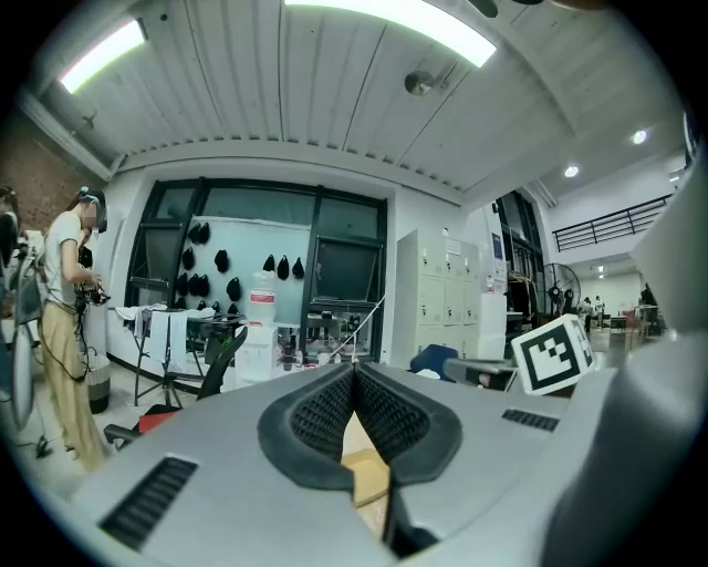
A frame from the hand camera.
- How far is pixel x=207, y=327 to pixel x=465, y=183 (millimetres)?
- 4836mm.
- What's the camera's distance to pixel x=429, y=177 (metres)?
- 2.595m.
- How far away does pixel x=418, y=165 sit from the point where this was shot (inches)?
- 92.4in.
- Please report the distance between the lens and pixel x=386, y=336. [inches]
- 90.6in.
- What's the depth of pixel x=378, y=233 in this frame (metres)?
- 2.862m.
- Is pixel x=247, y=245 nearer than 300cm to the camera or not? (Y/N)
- Y.
